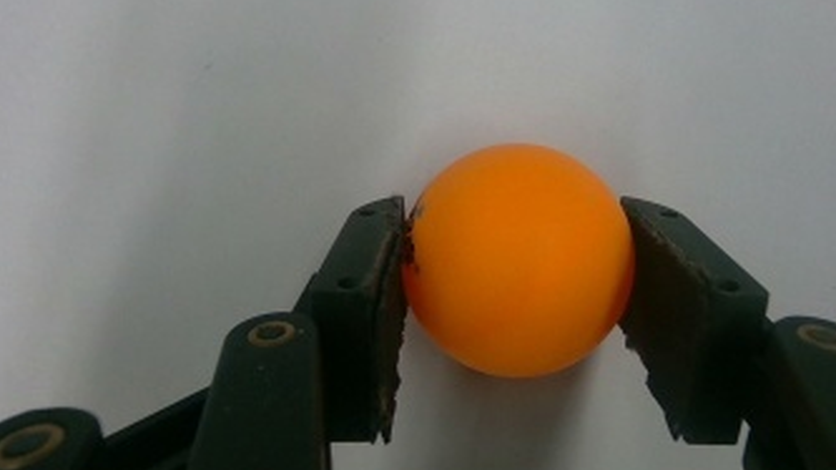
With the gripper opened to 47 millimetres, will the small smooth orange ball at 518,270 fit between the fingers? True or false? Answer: true
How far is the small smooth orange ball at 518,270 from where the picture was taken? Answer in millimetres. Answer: It's 70 millimetres away.
